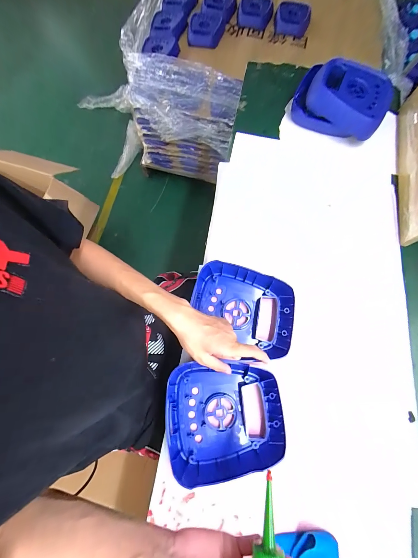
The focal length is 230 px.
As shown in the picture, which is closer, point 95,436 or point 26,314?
point 26,314

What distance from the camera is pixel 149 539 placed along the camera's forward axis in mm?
263

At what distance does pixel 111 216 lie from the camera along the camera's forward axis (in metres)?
1.669

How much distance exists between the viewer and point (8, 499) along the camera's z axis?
0.636ft

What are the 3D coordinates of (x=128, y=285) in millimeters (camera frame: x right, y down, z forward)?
(-126, 10, 354)

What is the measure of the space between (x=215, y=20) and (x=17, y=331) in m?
2.102

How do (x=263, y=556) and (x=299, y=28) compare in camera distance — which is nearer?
(x=263, y=556)

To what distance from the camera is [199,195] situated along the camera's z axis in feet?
4.795

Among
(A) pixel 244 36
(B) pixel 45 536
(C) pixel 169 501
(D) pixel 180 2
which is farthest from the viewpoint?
(D) pixel 180 2

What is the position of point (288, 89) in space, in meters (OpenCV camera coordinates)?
(0.218, -0.522, 0.627)

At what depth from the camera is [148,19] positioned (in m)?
1.405

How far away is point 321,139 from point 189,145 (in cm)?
76.8

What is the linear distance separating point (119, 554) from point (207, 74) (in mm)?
1420

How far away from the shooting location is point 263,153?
0.599m

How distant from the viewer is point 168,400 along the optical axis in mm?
365

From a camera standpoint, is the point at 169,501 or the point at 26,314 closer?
the point at 26,314

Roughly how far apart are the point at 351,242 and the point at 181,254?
4.280 feet

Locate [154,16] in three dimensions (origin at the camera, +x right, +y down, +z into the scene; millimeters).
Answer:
(-323, -1569, 1361)

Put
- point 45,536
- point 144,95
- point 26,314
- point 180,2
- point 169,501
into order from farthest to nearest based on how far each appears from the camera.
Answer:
1. point 180,2
2. point 144,95
3. point 169,501
4. point 45,536
5. point 26,314

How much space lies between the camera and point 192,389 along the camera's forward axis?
0.387 meters

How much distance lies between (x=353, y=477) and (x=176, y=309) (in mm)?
440

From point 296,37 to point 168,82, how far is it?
88.5cm

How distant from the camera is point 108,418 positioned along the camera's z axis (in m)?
0.336
